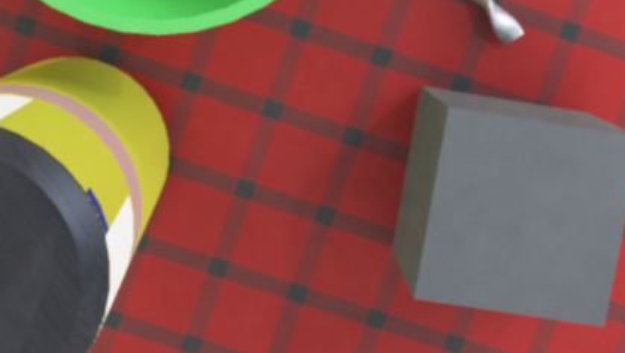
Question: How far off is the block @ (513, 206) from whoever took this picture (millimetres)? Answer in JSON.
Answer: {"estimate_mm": 279}

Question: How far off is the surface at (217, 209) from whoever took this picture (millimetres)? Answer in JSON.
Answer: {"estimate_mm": 325}

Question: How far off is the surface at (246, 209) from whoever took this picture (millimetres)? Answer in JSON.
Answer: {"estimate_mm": 326}

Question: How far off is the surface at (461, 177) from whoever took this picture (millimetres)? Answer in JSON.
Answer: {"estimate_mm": 277}

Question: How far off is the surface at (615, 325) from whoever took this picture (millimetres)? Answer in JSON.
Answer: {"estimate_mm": 337}

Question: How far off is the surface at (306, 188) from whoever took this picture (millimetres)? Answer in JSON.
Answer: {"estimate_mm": 325}

